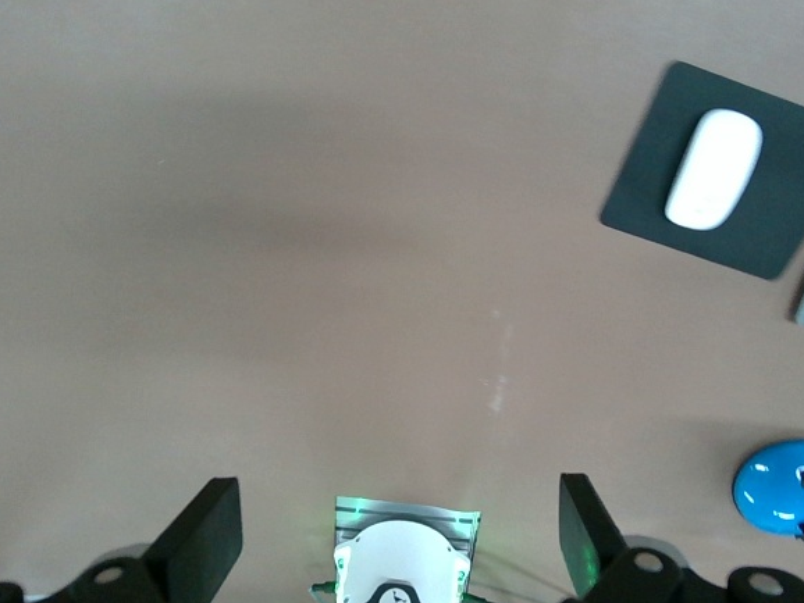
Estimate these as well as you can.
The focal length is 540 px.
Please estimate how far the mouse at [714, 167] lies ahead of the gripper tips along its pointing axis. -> Roughly 33.6 centimetres.
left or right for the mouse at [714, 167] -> Right, as far as I can tell.
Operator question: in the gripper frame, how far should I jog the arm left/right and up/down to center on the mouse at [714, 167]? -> Move 26.2 centimetres to the right and 13.7 centimetres up.
